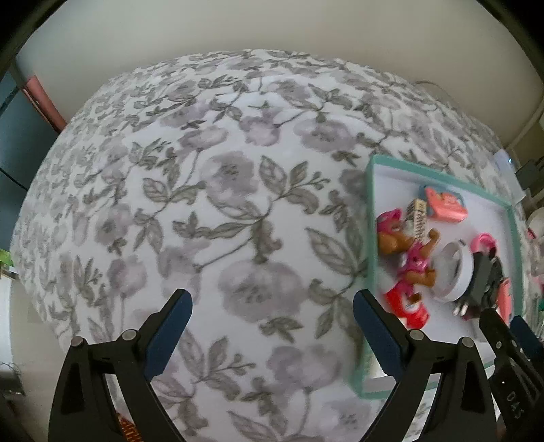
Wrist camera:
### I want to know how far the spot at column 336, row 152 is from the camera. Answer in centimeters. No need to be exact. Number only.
22

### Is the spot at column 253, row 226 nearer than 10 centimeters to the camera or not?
No.

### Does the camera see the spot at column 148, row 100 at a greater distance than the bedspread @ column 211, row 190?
Yes.

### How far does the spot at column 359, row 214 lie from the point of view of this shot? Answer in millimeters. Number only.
197

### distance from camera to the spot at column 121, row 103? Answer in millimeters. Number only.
319

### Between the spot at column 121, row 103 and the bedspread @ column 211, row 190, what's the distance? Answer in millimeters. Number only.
393

